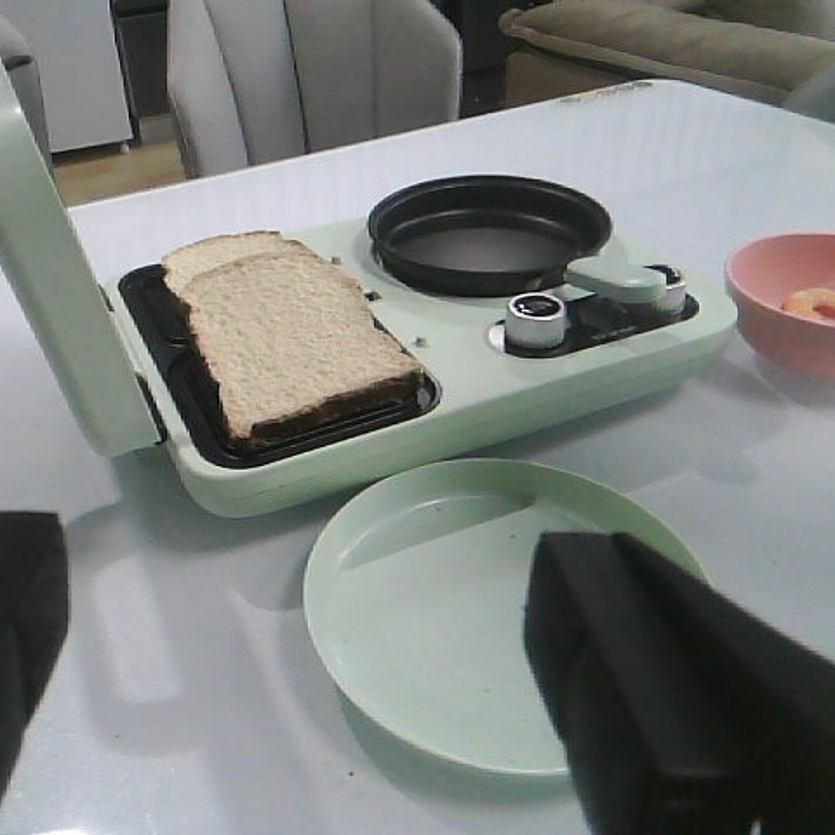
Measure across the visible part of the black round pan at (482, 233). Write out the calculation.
Physical size ≈ 15.7 cm
Edge pixels: (371, 236), (607, 236)
Size in the image = 607 - 371 = 236 px
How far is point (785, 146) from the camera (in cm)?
87.7
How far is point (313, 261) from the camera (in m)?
0.523
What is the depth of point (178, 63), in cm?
125.5
